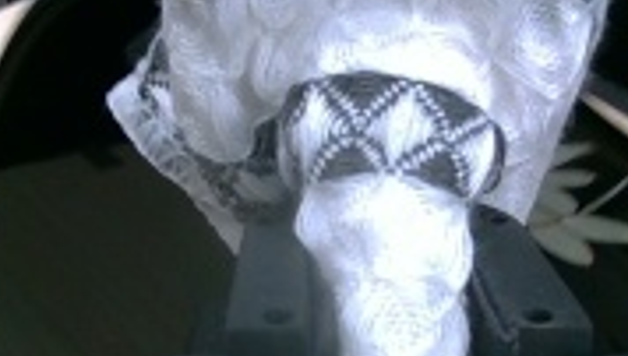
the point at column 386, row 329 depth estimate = 7.1 cm
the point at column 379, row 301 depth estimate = 7.2 cm
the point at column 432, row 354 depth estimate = 7.1 cm
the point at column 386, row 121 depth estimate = 8.1 cm
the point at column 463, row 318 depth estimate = 7.4 cm
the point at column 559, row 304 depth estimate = 7.1 cm
